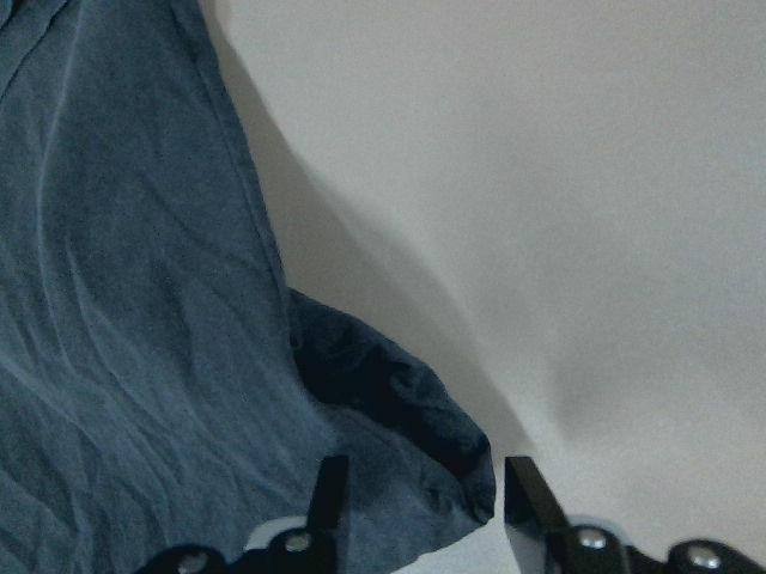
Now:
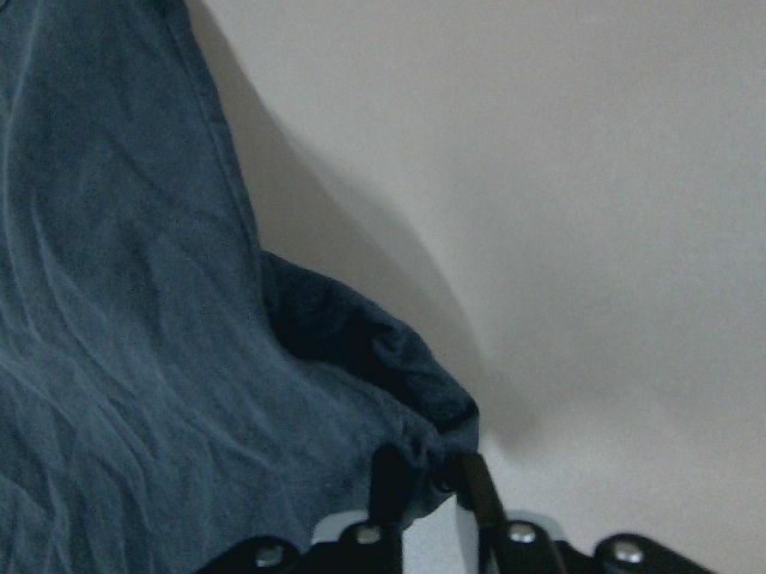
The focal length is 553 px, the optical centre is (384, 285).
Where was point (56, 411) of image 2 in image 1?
[84, 434]
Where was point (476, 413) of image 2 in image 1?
[488, 446]
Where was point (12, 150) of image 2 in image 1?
[48, 186]
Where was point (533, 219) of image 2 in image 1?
[544, 264]
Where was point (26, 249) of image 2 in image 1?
[61, 281]
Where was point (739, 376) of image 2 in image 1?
[736, 419]
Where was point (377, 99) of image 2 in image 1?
[397, 145]
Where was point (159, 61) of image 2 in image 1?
[190, 104]
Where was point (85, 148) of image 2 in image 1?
[118, 186]
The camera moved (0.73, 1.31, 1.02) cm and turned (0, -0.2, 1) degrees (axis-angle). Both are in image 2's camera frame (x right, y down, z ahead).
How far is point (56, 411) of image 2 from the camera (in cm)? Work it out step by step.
In image 1: (84, 434)
Lens distortion: small
With the camera's turn undone = (84, 434) rotated by (0, 0.2, -1) degrees = (89, 439)
Parallax in x = 89 - 56 = 33 px
Pixels from centre = 89 - 384 = -295 px
Depth = (focal length * move right - pixels from centre * move ahead) / parallax = (553 * 0.73 - (-295) * 1.02) / 33 = (403.69 - (-300.9)) / 33 = 704.59 / 33 = 21.4 cm
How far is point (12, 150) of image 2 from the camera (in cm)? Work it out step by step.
In image 1: (48, 186)
Lens distortion: small
With the camera's turn undone = (48, 186) rotated by (0, 0.2, -1) degrees = (49, 192)
Parallax in y = 192 - 150 = 42 px
Pixels from centre = 192 - 285 = -93 px
Depth = (focal length * move down - pixels from centre * move ahead) / parallax = (553 * 1.31 - (-93) * 1.02) / 42 = (724.43 - (-94.86)) / 42 = 819.29 / 42 = 19.5 cm
